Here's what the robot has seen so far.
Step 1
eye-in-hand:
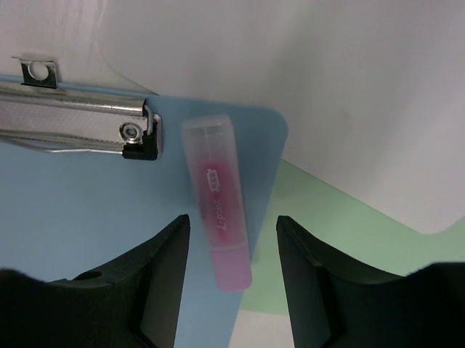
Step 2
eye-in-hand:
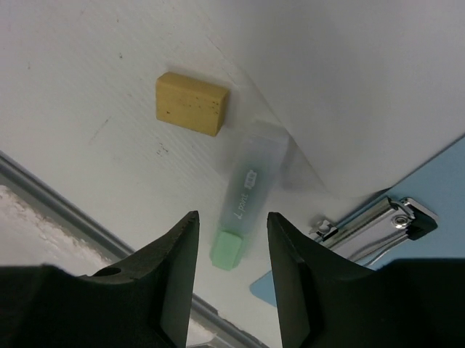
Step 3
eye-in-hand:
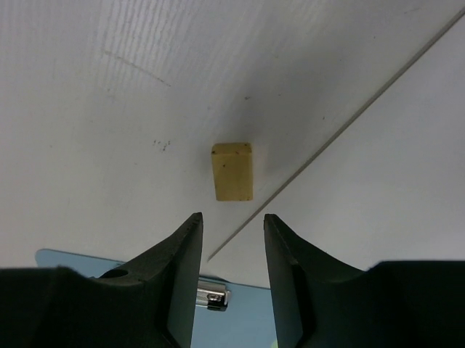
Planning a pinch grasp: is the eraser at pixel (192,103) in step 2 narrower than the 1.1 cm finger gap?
No.
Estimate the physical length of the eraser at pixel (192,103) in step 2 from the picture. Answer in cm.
That's around 3.4 cm.
